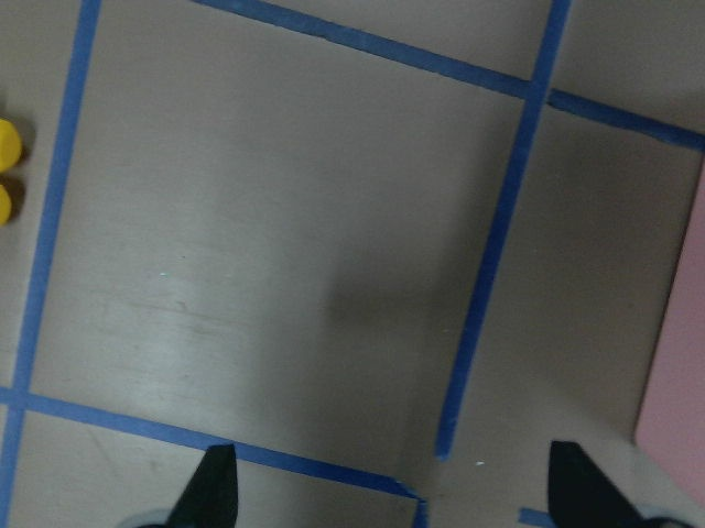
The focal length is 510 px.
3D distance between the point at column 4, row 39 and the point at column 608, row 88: 32.5 cm.
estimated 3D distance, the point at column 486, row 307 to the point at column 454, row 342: 2.7 cm.
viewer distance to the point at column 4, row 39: 26.8 cm.
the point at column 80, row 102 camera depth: 27.3 cm.
